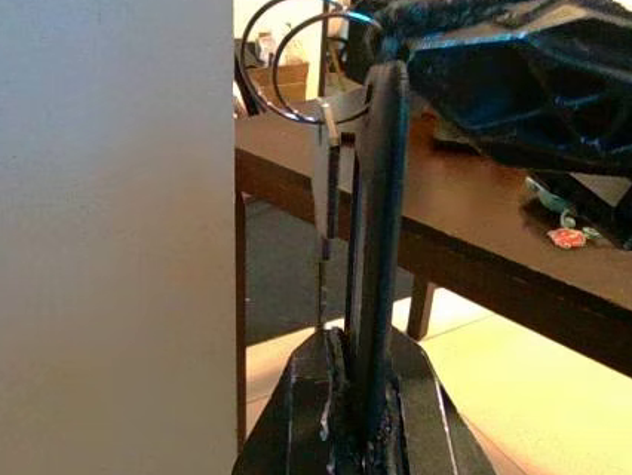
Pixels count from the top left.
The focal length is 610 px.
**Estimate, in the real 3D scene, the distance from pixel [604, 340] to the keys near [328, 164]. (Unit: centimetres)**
Around 54.4 centimeters

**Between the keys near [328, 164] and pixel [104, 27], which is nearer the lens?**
The keys near [328, 164]

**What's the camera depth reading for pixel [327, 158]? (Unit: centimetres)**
Around 8.6 centimeters

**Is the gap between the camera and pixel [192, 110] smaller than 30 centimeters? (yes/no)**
No

